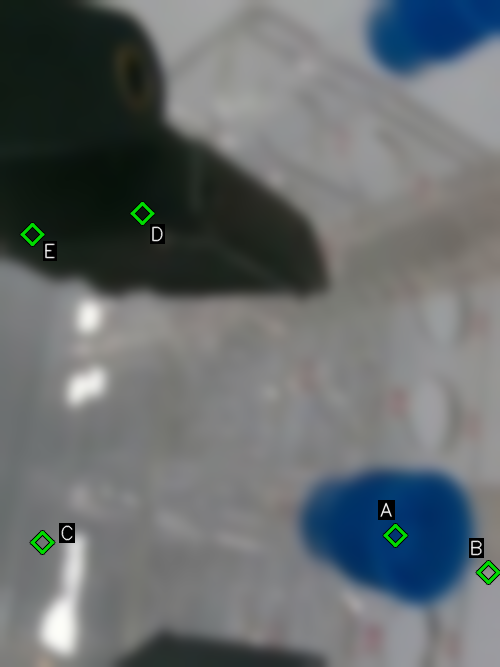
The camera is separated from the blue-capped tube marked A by 9 centimetres.
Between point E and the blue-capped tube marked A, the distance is 5 centimetres.
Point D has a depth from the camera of 7 centimetres.
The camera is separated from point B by 27 centimetres.
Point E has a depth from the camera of 8 centimetres.
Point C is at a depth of 18 centimetres.
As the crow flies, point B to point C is 17 centimetres.
